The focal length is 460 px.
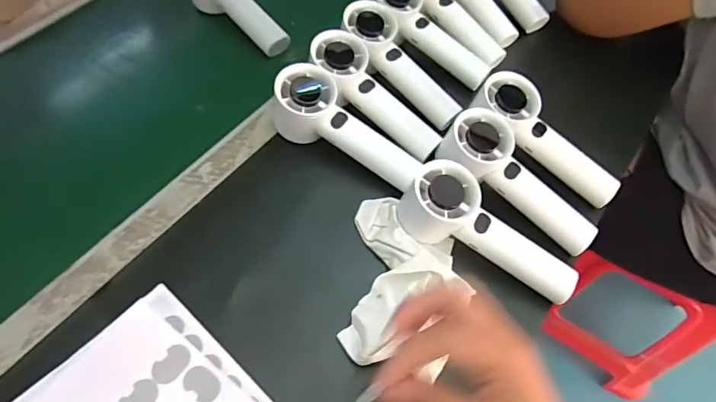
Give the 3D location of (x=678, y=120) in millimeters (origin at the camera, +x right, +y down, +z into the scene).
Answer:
(427, -107, 616)

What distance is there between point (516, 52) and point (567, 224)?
276mm

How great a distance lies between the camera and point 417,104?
19.25 inches

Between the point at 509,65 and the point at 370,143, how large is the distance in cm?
26.8

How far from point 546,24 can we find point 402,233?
36.7 cm

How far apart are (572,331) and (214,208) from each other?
0.89 meters

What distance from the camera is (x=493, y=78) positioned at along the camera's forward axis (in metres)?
0.45

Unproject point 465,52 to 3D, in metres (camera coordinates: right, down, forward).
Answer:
(0.119, -0.166, 0.514)

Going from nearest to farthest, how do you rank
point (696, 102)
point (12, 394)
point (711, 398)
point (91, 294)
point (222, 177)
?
1. point (12, 394)
2. point (91, 294)
3. point (222, 177)
4. point (696, 102)
5. point (711, 398)

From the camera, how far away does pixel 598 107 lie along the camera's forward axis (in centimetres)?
53.9

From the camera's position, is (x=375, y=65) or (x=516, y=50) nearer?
(x=375, y=65)

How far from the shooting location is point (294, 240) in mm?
416

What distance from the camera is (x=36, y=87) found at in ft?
1.80

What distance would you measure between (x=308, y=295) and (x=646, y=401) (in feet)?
6.52

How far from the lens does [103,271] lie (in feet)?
1.27

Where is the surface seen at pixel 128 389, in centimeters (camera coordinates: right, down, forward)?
(-16.5, 13.5, 33.2)

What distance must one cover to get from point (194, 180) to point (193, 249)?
0.08 meters

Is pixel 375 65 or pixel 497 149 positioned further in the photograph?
pixel 375 65

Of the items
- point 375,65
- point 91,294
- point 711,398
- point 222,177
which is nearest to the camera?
point 91,294

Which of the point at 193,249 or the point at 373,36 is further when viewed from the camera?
the point at 373,36

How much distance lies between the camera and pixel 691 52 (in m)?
0.54

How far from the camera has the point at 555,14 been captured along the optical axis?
0.59m

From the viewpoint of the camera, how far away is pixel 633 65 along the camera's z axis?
543 millimetres
